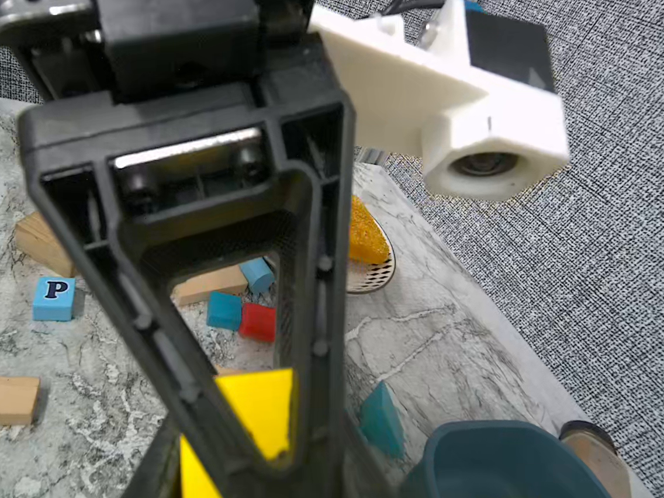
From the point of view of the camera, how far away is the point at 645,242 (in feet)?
1.716

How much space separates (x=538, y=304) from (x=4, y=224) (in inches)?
26.08

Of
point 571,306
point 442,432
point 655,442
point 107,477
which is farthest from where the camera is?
point 571,306

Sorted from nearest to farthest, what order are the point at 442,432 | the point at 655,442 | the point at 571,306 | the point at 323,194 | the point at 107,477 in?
the point at 323,194, the point at 107,477, the point at 442,432, the point at 655,442, the point at 571,306

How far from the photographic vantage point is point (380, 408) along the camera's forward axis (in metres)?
0.356

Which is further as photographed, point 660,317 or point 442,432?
point 660,317

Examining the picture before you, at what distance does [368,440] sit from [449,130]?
75 millimetres

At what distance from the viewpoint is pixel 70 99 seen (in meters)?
0.066

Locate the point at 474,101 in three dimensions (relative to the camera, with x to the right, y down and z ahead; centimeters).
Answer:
(3.7, -3.8, 11.2)

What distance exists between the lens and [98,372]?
290 mm

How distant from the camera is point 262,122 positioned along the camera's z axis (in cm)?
7.4

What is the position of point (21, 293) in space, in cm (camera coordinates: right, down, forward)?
(-26.6, 3.7, 29.9)

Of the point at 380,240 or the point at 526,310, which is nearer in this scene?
the point at 380,240

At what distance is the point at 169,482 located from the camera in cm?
7.1

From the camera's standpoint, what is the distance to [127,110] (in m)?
0.067

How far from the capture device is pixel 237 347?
1.203 feet

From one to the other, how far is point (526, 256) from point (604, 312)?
0.356ft

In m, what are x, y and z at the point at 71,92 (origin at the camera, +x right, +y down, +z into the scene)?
(-0.053, -0.029, 0.069)

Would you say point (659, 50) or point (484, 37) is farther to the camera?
point (659, 50)

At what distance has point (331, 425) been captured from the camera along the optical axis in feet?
0.253

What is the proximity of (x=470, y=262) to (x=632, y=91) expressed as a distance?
28.9 centimetres

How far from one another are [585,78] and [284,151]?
636 mm

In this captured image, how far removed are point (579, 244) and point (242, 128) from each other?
0.600m
